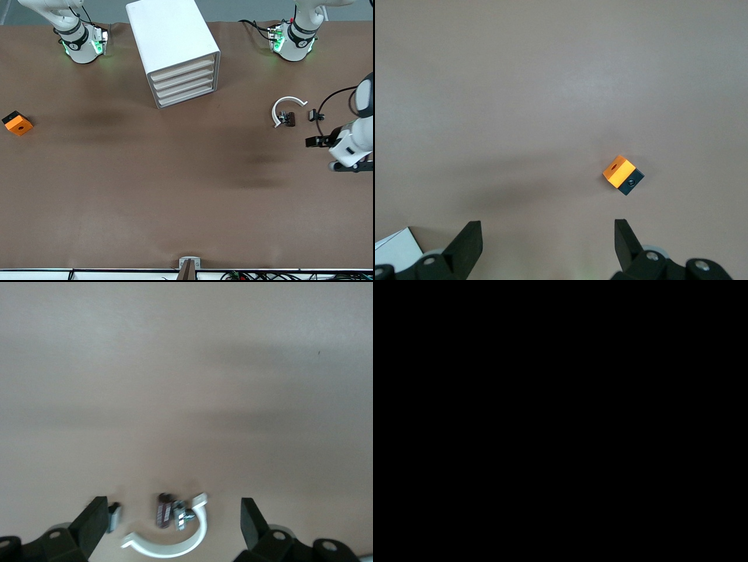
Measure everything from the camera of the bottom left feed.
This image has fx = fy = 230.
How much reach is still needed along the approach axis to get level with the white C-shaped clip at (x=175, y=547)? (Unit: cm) 28.5 cm
